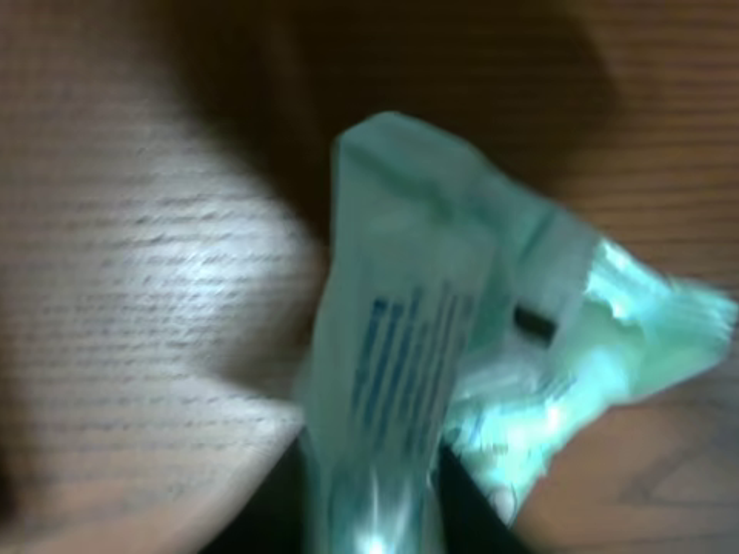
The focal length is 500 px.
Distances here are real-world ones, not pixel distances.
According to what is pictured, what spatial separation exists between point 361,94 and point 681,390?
0.146 metres

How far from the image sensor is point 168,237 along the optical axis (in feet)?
0.376

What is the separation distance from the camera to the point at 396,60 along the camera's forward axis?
103 millimetres

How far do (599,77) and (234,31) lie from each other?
0.257 ft

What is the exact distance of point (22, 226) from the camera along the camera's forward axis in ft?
0.356

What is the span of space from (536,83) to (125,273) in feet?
0.338

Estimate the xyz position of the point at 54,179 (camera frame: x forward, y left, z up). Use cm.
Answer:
(10.4, 6.6, 2.1)

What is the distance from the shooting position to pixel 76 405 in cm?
13.4

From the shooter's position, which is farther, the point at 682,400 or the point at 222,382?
the point at 682,400

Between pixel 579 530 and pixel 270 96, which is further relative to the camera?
pixel 579 530

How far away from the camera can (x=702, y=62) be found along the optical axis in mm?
112

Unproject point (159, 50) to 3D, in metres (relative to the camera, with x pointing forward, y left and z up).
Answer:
(0.096, 0.040, 0.044)

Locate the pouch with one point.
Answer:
[493,354]

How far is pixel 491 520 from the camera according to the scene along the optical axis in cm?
6.1

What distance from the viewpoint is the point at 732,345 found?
160 mm

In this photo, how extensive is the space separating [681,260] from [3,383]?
18.5 cm

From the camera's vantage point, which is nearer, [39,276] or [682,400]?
[39,276]

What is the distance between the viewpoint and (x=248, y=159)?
0.355 feet
